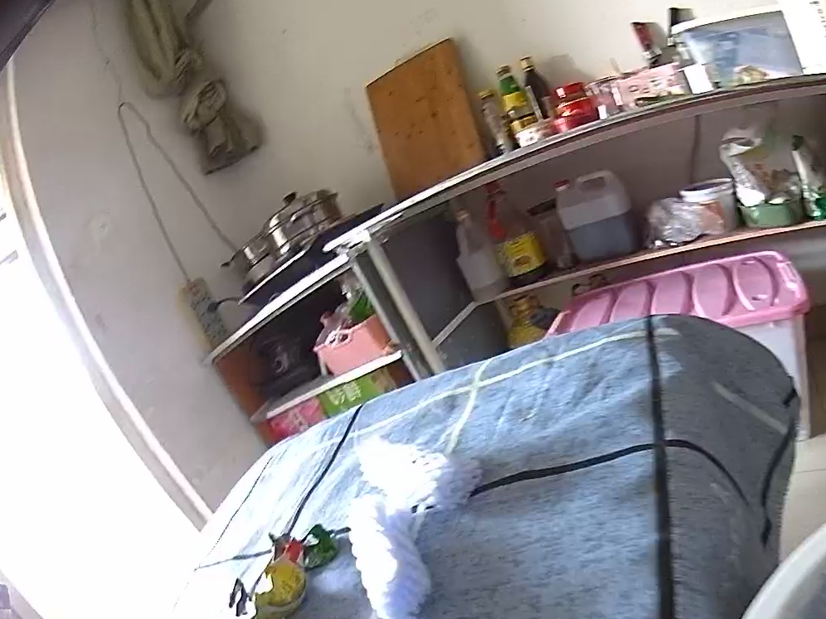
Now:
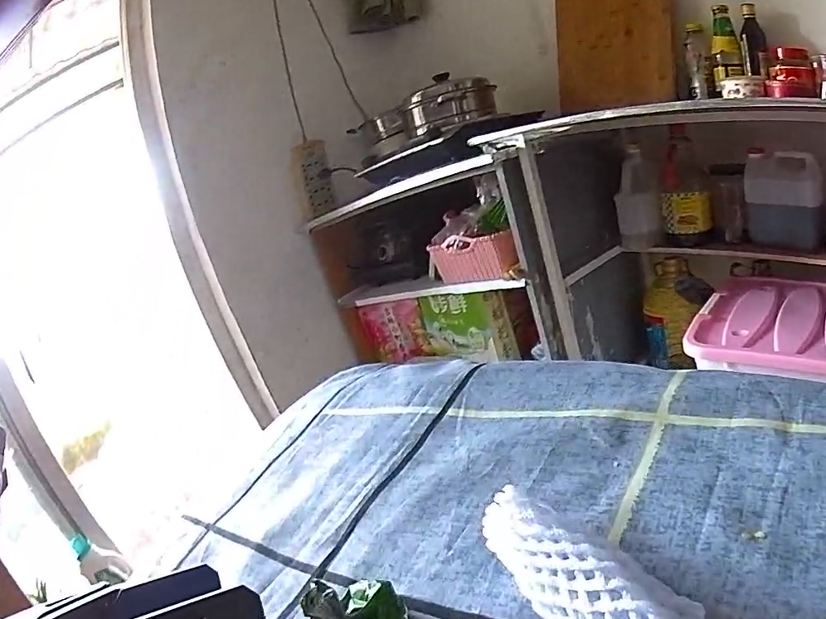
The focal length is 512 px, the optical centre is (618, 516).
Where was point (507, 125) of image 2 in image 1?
[353, 225]
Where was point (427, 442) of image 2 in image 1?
[336, 457]
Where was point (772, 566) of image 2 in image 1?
[536, 427]
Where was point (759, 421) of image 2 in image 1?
[535, 363]
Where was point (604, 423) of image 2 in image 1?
[442, 401]
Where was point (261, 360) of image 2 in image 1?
[197, 484]
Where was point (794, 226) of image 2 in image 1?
[611, 236]
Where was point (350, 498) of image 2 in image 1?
[292, 505]
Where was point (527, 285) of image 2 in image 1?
[403, 355]
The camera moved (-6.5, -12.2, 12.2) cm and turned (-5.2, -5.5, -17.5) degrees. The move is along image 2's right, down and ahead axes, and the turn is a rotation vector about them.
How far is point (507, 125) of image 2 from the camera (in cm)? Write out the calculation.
Same point in image 1: (353, 225)
Lens distortion: too large to triangulate
Estimated depth ≈ 83.6 cm
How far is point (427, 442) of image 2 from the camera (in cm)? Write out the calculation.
Same point in image 1: (336, 457)
Lens distortion: too large to triangulate
Estimated depth ≈ 34.1 cm
